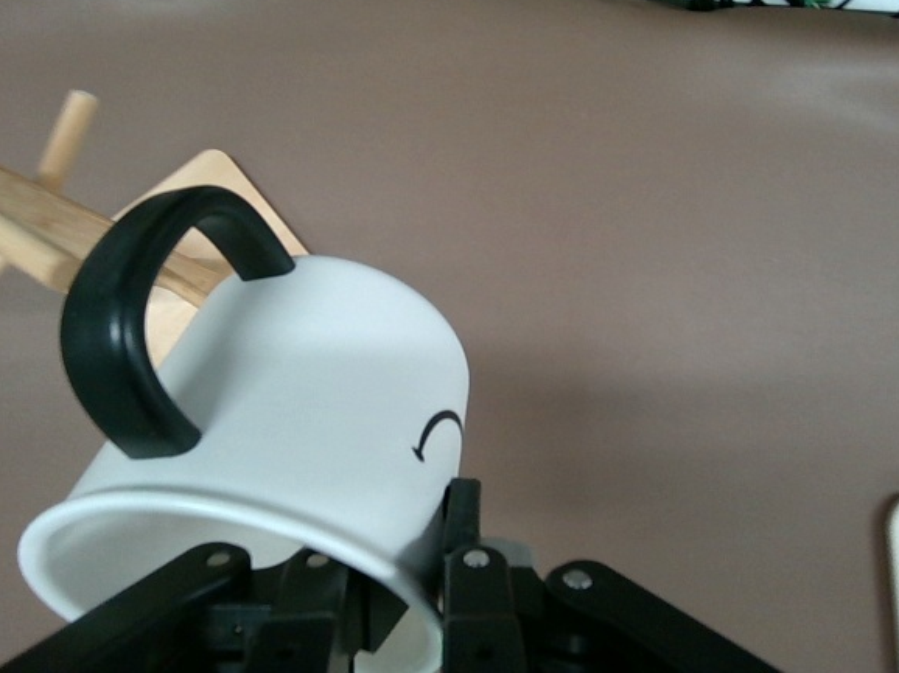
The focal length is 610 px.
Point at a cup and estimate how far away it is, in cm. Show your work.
Position in the image: (299, 423)
Endpoints: (76, 391), (457, 458)
Size in pixels = sqrt((457 - 76)^2 + (458 - 391)^2) = 387 px
True size ≈ 8.3 cm
Distance = focal length * true size / size in pixels = 610 * 8.3 / 387 = 13.1 cm
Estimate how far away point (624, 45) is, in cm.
53.8
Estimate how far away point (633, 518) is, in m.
0.497
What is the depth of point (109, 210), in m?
0.475
